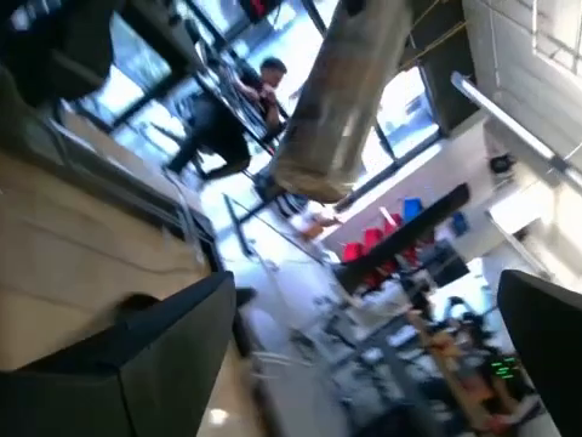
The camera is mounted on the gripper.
- Of the point at (287,329) and the point at (184,50), which sits deeper in the scene?
- the point at (287,329)
- Of the point at (292,302) and the point at (424,54), which sits deeper in the scene?
- the point at (424,54)
- Of the point at (155,142) and the point at (511,182), which sits deeper in the scene?
- the point at (511,182)
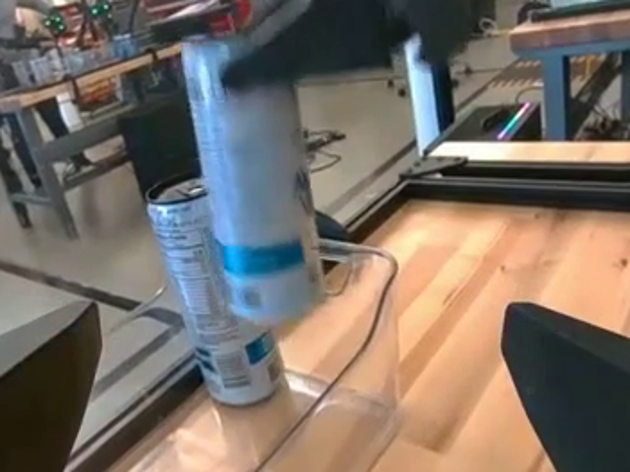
- Of the point at (352,341) and the point at (598,424), which sits deeper in the scene?
- the point at (352,341)
- Of the point at (225,9) and the point at (121,243), which sits deeper in the scene?
- the point at (225,9)
- Of the point at (591,465) and the point at (83,210), which sits deeper in the scene?
- the point at (83,210)
